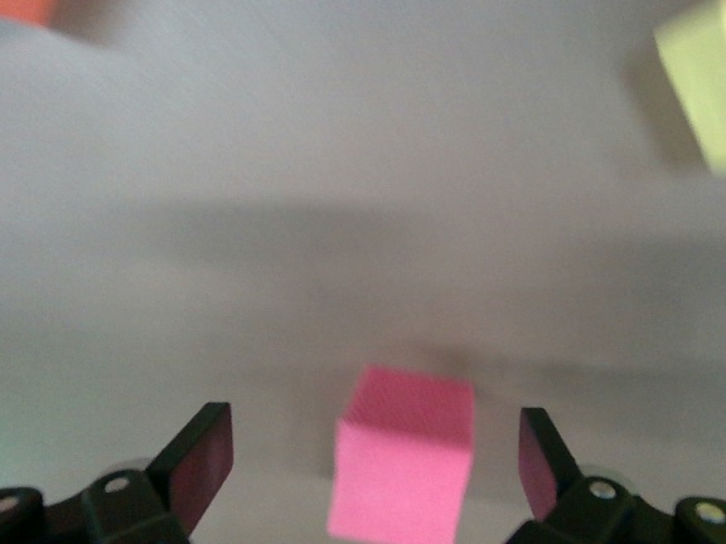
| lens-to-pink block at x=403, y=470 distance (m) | 0.211 |
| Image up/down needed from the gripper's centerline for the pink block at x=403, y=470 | down |
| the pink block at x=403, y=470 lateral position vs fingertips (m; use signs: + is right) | 0.009 |
